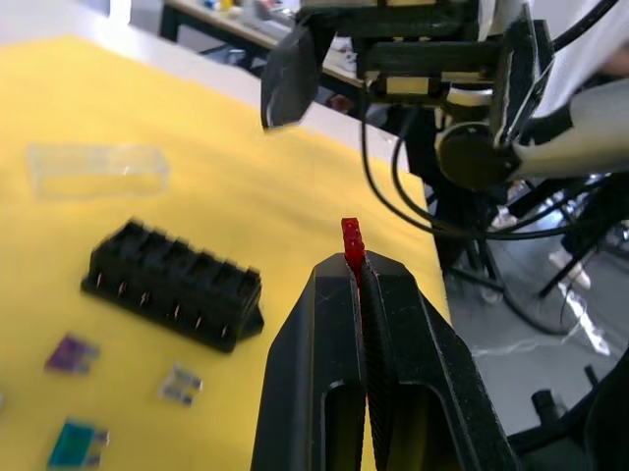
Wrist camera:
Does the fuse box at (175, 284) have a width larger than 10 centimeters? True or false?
False
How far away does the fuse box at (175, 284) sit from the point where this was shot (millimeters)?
Close to 217 millimeters.
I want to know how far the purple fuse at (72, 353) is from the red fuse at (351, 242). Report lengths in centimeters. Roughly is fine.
approx 18 centimeters
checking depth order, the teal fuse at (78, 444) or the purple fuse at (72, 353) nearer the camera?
Closer: the teal fuse
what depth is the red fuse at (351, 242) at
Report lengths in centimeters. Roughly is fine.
Its depth is about 10 centimeters.
